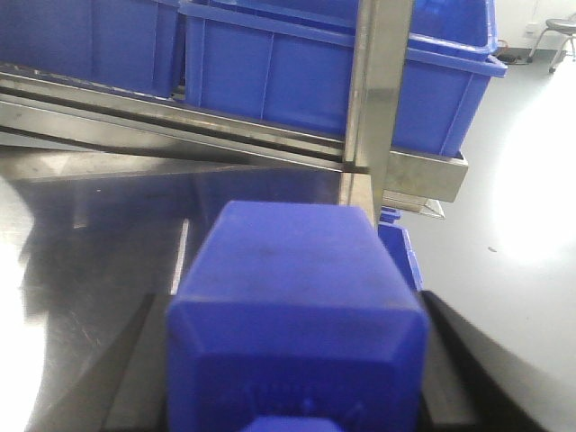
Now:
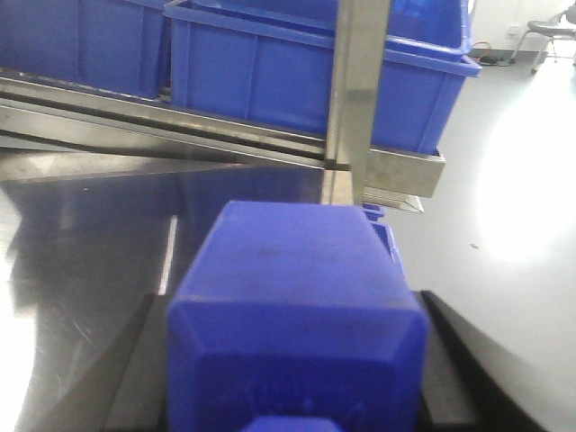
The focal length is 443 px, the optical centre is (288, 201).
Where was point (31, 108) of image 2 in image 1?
[44, 106]
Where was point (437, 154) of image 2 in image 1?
[460, 157]
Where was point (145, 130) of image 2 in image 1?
[159, 130]
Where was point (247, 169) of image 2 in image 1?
[262, 171]
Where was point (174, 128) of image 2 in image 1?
[187, 128]
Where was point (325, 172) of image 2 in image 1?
[343, 175]
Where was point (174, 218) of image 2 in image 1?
[186, 220]
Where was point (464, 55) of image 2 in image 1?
[489, 54]
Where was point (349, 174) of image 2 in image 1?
[368, 177]
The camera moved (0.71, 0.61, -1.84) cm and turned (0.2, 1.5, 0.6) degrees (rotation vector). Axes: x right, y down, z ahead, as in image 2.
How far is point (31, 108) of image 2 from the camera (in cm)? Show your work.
Match in image 1: (44, 106)
Lens distortion: small
Without the rotation = (44, 106) rotated by (-0.2, -1.5, -0.6) degrees = (28, 109)
Shift in x = 28 - 31 = -3 px, too small to triangulate
Depth by eye: about 67.6 cm
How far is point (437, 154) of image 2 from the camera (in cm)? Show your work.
Match in image 1: (460, 157)
Lens distortion: small
Without the rotation = (460, 157) rotated by (-0.2, -1.5, -0.6) degrees = (446, 157)
Shift in x = 446 - 437 = 9 px, too small to triangulate
Depth by eye: about 72.5 cm
